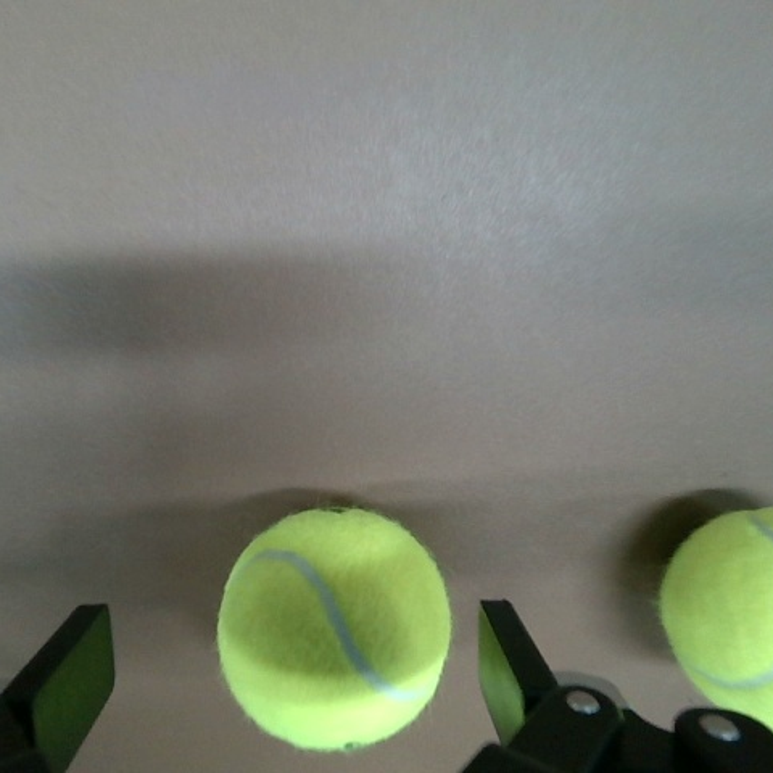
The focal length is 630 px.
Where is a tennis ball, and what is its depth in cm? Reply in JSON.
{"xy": [334, 649], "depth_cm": 14.9}
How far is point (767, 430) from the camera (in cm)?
20.2
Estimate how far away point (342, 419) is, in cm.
19.6
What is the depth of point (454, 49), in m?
0.175
